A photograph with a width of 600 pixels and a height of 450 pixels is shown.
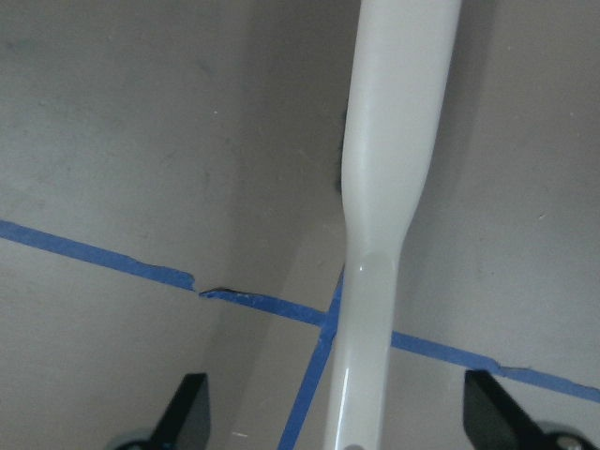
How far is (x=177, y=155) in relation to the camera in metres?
0.231

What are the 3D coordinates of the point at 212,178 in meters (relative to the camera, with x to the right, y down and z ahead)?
(-0.051, -0.024, 0.235)

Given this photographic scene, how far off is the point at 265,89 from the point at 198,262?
0.335 ft

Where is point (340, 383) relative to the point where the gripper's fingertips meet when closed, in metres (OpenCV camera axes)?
(0.004, 0.007, 0.020)

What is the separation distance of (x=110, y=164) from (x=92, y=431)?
0.556 ft

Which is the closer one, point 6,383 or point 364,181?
point 364,181

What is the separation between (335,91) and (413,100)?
0.200 feet

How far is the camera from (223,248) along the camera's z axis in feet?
0.801

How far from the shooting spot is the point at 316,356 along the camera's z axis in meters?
0.262

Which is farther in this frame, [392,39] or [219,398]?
[219,398]

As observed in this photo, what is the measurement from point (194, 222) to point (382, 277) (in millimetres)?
112

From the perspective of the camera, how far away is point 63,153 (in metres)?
0.229

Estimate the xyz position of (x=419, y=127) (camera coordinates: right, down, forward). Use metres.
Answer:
(0.046, -0.038, 0.176)

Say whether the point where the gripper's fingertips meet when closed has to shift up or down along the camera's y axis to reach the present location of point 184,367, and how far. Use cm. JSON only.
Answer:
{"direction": "down", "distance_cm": 2.7}

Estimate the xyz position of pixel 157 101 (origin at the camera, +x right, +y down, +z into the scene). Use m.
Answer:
(-0.076, -0.062, 0.224)

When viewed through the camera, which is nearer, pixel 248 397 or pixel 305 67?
pixel 305 67

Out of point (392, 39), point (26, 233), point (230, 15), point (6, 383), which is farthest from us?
point (6, 383)

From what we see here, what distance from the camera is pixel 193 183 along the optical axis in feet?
0.770

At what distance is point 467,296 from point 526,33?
14.6cm

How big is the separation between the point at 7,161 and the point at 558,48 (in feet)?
0.965

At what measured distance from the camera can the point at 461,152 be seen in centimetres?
23.3

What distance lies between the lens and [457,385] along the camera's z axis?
0.885ft

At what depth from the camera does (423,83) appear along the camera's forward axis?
17.4cm

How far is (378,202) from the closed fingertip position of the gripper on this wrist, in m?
0.074

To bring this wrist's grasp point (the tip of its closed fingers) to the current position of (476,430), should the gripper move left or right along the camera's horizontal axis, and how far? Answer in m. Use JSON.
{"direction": "right", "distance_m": 0.043}

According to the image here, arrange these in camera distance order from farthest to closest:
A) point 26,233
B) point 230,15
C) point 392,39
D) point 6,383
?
1. point 6,383
2. point 26,233
3. point 230,15
4. point 392,39

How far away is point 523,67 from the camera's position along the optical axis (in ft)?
0.736
